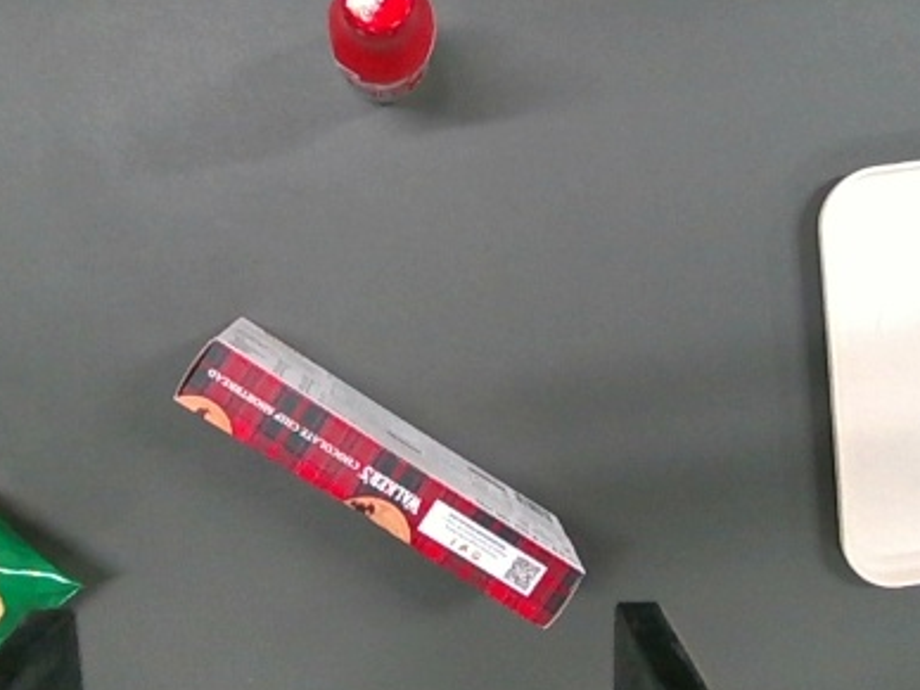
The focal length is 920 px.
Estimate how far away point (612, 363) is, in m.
0.567
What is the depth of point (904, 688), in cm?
59.5
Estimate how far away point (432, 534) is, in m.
0.492
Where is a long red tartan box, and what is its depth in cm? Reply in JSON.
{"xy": [254, 390], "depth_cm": 48.2}
